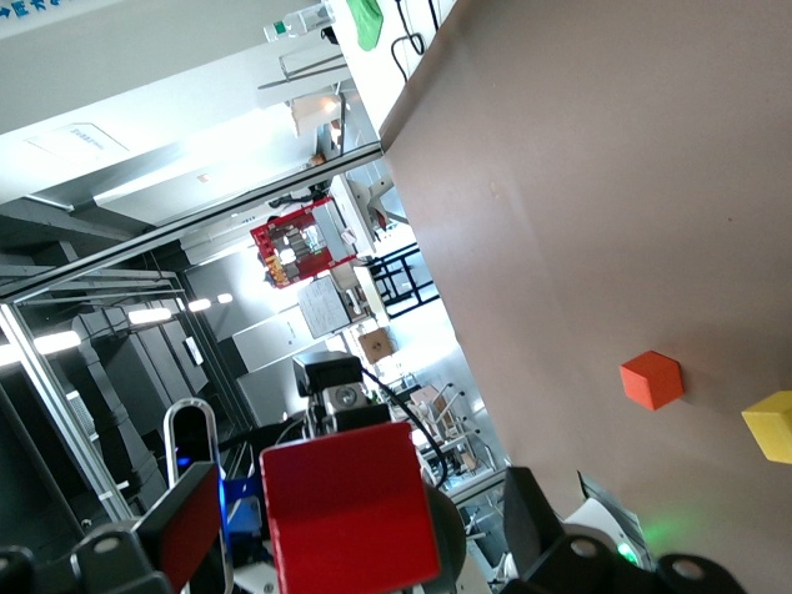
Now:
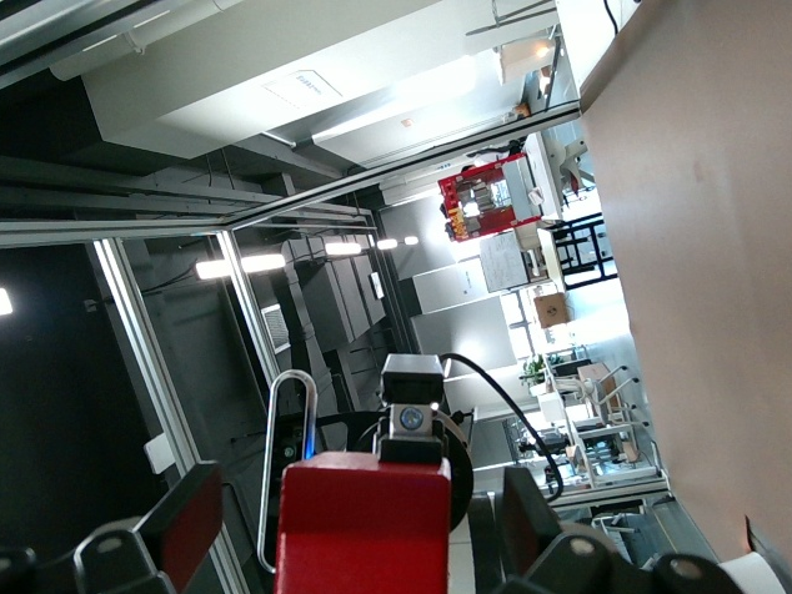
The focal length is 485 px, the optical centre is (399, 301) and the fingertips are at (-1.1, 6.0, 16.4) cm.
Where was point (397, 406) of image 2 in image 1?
[331, 388]
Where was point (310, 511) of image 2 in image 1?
[293, 489]
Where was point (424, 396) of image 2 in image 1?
[348, 377]
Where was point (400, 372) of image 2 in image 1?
[320, 362]
